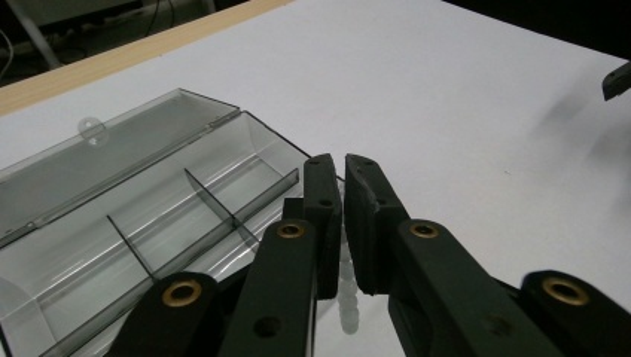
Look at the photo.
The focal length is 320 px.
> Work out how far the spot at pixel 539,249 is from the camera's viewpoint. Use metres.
approx. 0.23 meters
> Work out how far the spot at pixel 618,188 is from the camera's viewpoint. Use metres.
approx. 0.26 meters
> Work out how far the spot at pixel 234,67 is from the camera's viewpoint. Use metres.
approx. 0.37 meters
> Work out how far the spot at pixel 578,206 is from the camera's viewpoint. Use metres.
approx. 0.25 meters
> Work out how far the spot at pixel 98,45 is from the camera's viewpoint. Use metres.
approx. 1.66 meters
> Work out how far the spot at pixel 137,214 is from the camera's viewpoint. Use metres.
approx. 0.24 meters
